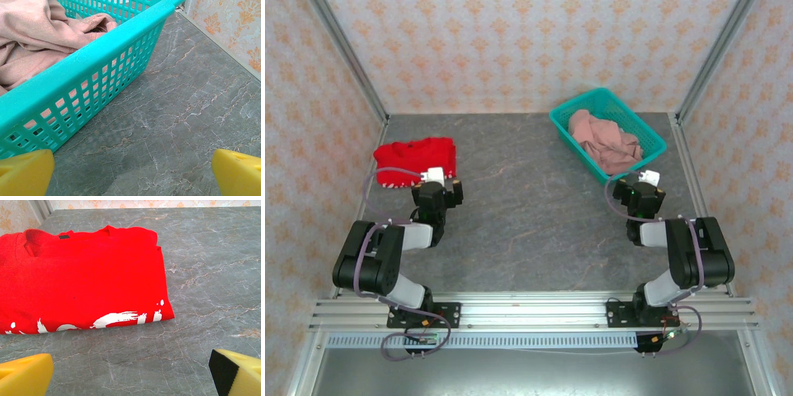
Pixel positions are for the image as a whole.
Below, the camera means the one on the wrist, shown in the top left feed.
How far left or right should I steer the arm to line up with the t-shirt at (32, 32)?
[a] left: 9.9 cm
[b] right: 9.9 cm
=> [a] left: 9.9 cm
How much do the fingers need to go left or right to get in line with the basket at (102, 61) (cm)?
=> Left: 1.7 cm.
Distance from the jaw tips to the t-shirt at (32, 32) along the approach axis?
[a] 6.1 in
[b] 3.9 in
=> [b] 3.9 in
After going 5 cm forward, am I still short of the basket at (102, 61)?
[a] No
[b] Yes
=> [a] No
